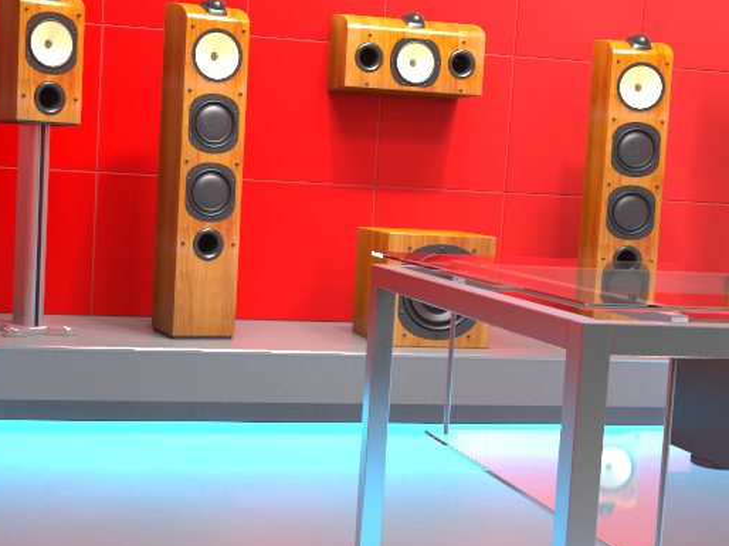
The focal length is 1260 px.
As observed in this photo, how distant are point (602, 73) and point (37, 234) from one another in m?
1.96

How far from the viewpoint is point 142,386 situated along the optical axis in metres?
3.60

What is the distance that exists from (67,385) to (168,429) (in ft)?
1.15

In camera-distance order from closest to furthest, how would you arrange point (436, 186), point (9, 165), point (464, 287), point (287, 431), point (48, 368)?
point (464, 287)
point (48, 368)
point (287, 431)
point (9, 165)
point (436, 186)

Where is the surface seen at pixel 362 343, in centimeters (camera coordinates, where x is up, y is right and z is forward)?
(-23, -1, 402)

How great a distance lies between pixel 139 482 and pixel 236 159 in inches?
47.2

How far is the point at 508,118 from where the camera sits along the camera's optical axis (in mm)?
4690

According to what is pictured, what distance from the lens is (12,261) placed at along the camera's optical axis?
4227 mm

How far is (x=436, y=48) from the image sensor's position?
14.3 feet

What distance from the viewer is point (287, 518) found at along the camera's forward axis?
2.84 metres

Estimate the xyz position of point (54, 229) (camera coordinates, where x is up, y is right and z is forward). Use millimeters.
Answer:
(151, -1064, 4258)

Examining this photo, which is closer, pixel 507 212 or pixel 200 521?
pixel 200 521

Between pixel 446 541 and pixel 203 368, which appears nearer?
pixel 446 541

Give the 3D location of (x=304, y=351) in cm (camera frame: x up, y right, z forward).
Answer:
(-23, -18, 375)

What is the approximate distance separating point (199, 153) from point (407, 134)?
3.35 feet

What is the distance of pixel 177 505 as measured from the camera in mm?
2878

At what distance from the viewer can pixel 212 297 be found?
3.88 metres

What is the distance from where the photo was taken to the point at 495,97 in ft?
15.3

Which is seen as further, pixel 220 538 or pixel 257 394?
pixel 257 394

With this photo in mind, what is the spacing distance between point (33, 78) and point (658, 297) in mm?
2930

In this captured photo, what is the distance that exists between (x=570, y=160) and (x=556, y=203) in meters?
0.17

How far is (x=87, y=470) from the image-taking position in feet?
10.3

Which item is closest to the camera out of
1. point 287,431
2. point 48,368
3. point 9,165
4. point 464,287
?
point 464,287
